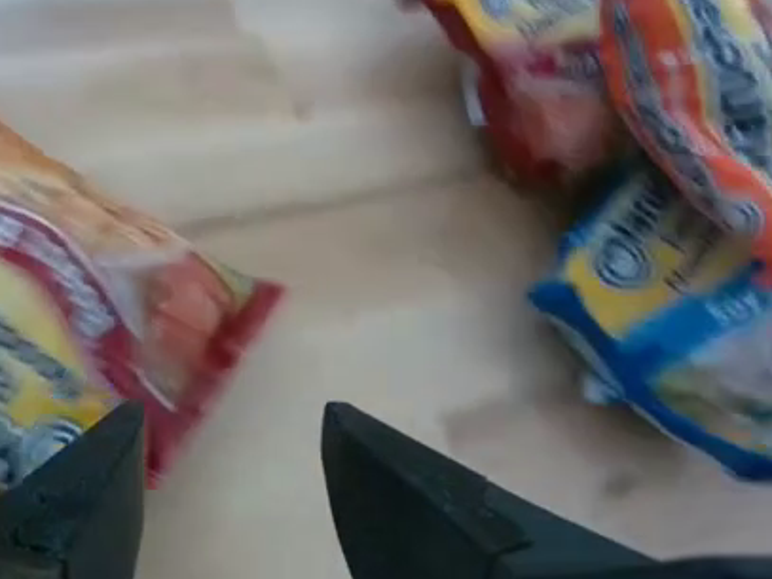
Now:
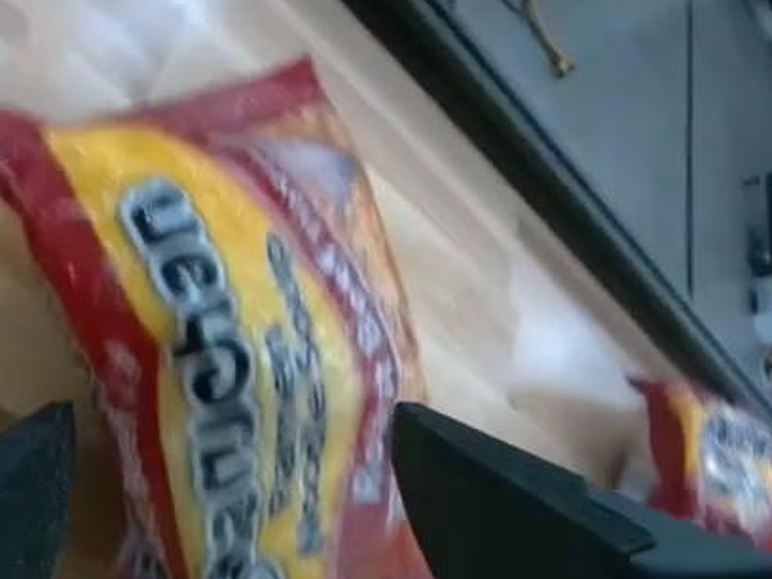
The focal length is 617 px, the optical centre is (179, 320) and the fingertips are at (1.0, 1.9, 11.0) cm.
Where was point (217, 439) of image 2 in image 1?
out of view
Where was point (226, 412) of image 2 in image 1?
out of view
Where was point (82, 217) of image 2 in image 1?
out of view
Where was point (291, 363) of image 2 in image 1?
out of view
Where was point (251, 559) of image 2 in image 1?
[16, 434]
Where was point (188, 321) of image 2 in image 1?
out of view
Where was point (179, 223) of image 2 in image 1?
out of view
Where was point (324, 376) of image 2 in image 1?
out of view
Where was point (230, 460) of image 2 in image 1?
out of view
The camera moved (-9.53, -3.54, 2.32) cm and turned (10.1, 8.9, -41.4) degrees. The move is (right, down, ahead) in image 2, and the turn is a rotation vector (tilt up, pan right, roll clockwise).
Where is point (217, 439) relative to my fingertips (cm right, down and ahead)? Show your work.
In image 1: out of view, so can't triangulate
Estimated depth ~ 10.2 cm
Right of the camera = (x - centre x) * depth / focal length = (217 - 179) * 10.2 / 617 = 0.6 cm
Down from the camera = (y - centre y) * depth / focal length = (439 - 320) * 10.2 / 617 = 2.0 cm
From the fingertips = (right, down, depth) - fingertips = (0.6, 2.0, 10.2) - (1.0, 1.9, 11.0) = (-0.4, 0.1, -0.8) cm
Between the fingers? yes
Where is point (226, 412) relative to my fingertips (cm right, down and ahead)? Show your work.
In image 1: out of view, so can't triangulate
Estimated depth ~ 10.2 cm
Right of the camera = (x - centre x) * depth / focal length = (226 - 179) * 10.2 / 617 = 0.8 cm
Down from the camera = (y - centre y) * depth / focal length = (412 - 320) * 10.2 / 617 = 1.5 cm
From the fingertips = (right, down, depth) - fingertips = (0.8, 1.5, 10.2) - (1.0, 1.9, 11.0) = (-0.2, -0.4, -0.8) cm
Between the fingers? yes
